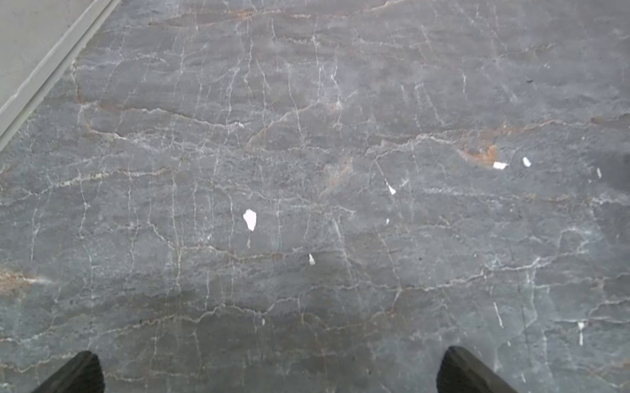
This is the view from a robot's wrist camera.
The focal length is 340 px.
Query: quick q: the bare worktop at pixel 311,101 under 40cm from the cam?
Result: Yes.
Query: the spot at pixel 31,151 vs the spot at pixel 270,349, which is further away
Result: The spot at pixel 31,151.
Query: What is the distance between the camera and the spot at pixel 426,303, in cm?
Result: 15.2cm.
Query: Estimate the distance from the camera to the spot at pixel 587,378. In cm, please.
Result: 14.4cm.
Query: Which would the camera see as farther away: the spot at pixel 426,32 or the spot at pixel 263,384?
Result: The spot at pixel 426,32.
